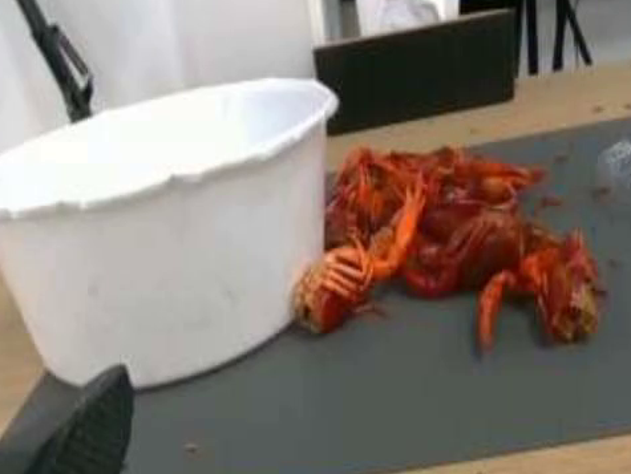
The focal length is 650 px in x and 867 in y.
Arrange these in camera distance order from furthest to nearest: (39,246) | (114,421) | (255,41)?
(255,41) > (39,246) > (114,421)

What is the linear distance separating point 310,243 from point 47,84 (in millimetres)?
627

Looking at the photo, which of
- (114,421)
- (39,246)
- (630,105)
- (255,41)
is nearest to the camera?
(114,421)

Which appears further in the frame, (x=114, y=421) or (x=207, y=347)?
(x=207, y=347)

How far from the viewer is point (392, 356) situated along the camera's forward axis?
1.136 ft

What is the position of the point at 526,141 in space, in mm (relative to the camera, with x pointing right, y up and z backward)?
(199, 66, -609)

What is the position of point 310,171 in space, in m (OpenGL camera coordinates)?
(-0.003, 0.026, -0.370)

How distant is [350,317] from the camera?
388 mm

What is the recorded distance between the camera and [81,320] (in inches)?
13.99

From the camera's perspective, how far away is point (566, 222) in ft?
1.458

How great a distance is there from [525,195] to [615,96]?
0.263m

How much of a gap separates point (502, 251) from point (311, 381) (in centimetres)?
12.3

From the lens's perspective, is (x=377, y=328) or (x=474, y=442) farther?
(x=377, y=328)

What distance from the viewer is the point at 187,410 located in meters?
0.342

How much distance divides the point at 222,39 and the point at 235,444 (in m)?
0.598

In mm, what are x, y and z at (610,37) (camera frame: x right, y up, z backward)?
(1261, 636, -2771)

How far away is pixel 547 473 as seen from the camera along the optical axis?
256 mm

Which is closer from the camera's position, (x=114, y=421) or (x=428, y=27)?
(x=114, y=421)

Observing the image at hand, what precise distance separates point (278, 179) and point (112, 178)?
0.193 metres

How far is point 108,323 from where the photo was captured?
13.87 inches

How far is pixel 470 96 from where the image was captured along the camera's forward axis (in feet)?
2.502

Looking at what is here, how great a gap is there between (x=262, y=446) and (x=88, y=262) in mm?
117

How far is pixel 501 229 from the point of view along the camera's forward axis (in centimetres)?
36.5
